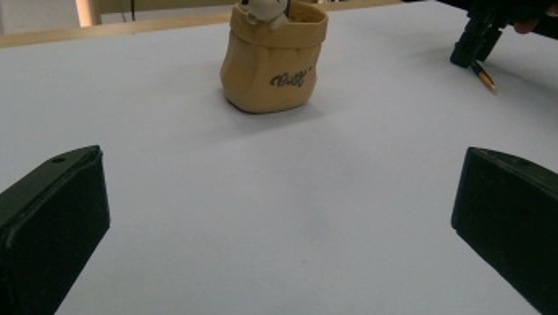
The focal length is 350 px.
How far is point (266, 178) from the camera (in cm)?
23.7
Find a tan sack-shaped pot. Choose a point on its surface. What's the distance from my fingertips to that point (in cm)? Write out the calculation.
Where the fingertips would meet: at (274, 157), depth ~ 11.2 cm
Tan sack-shaped pot: at (268, 73), depth ~ 27.4 cm
Forward = object depth - fingertip depth = 27.4 - 11.2 = 16.2 cm
Right of the fingertips ~ 1.0 cm
Down from the fingertips ~ -6.3 cm
Straight-line distance = sqrt(forward**2 + right**2 + down**2) = sqrt(16.2**2 + 1.0**2 + (-6.3)**2) = 17.4 cm
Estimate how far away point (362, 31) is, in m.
0.50
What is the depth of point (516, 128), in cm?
32.2
